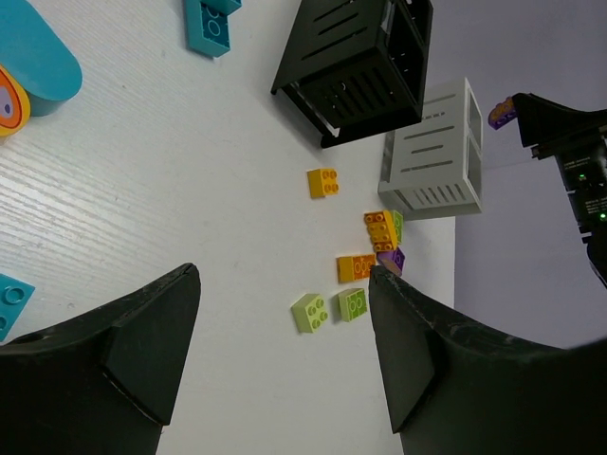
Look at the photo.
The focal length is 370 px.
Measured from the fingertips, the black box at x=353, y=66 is 0.283 meters away.
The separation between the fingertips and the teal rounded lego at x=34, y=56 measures 0.190 meters.
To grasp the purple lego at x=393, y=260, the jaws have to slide right.
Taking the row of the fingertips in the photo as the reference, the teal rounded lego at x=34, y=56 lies above it.
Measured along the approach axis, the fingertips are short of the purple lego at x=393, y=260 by 0.244 meters.
